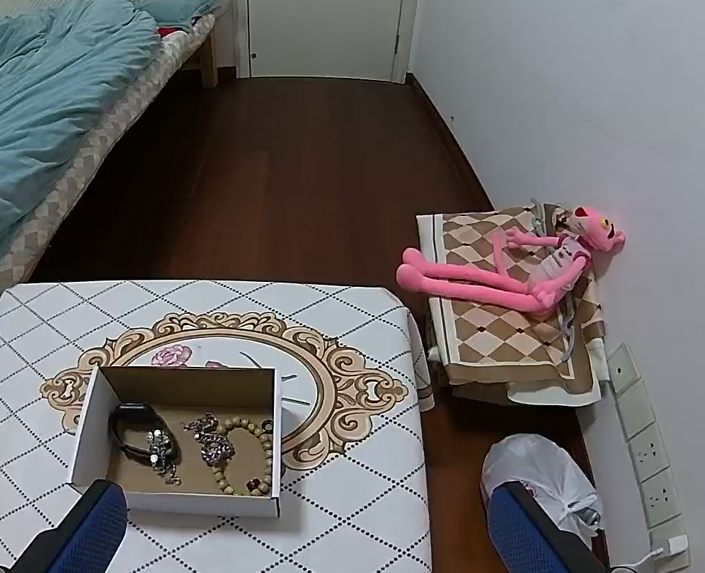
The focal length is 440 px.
I need to know: is the spot at pixel [316, 67] nearer the camera than the spot at pixel [459, 57] is? No.
depth check: the spot at pixel [30, 125] beyond the spot at pixel [228, 445]? Yes.
Is the separation between the spot at pixel [2, 486] and the camera under 200 mm? No.
Quick check: how far is the spot at pixel [228, 445] from the spot at pixel [459, 57]? 1722 mm.
Find the depth of the spot at pixel [638, 292]. 705 mm.
The spot at pixel [86, 134] — depth? 789 mm.
